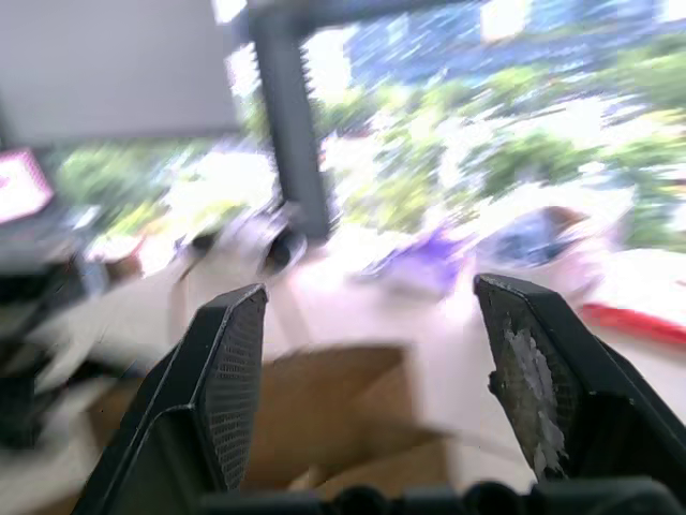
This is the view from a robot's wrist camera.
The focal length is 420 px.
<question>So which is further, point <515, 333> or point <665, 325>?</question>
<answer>Point <665, 325></answer>
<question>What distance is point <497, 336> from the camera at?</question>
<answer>Approximately 3.5 inches</answer>
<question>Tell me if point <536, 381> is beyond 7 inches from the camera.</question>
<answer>Nope</answer>
